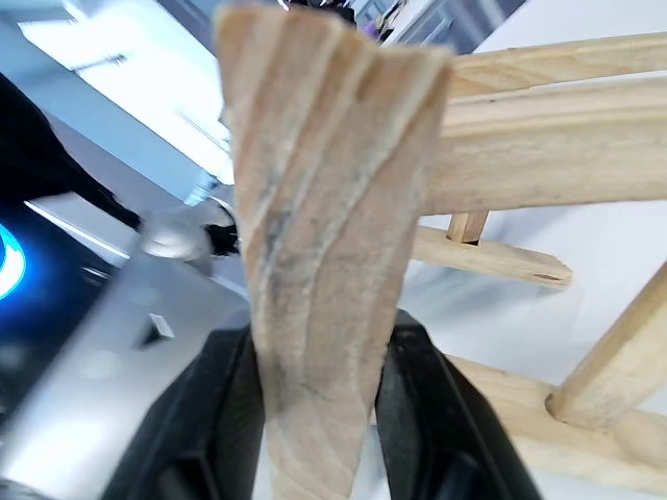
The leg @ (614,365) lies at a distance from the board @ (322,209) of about 12.7 cm.
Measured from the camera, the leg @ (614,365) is 11.4 cm away.
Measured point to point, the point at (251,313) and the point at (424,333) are 3.9 cm apart.
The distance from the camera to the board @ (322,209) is 6.0 cm.
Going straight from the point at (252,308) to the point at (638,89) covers 9.4 cm.
